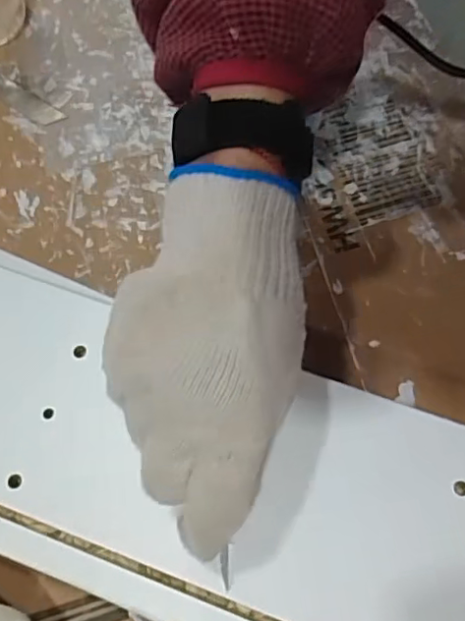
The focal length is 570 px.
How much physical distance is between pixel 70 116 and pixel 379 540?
0.33 metres

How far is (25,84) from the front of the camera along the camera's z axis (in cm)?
41.5

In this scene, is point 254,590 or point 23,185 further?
point 23,185

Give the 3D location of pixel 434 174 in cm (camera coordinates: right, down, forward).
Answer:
(13.2, -9.0, 36.5)

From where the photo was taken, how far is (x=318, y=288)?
34.3 cm

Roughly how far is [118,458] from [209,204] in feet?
0.42

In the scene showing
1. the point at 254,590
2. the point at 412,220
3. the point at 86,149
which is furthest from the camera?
the point at 86,149

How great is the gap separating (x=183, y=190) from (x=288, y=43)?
73 mm

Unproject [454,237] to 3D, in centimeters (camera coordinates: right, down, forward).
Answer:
(13.9, -4.6, 35.0)

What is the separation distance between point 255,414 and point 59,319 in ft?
0.44

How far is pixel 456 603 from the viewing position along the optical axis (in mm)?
238

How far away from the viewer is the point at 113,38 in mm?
424

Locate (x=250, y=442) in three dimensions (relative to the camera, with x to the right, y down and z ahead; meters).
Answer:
(0.007, 0.047, 0.206)

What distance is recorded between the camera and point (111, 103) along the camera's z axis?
0.40 meters

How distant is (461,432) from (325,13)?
19.3 cm

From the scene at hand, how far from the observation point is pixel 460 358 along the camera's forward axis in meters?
0.32

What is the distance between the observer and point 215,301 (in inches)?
8.28

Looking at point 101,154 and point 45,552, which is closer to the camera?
point 45,552

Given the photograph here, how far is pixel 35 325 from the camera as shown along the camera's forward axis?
0.960 ft

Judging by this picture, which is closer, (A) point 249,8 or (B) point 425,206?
(A) point 249,8

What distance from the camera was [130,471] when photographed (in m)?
0.27

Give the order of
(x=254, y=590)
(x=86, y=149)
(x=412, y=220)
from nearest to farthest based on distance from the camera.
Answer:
(x=254, y=590), (x=412, y=220), (x=86, y=149)

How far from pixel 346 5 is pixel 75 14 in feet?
0.94
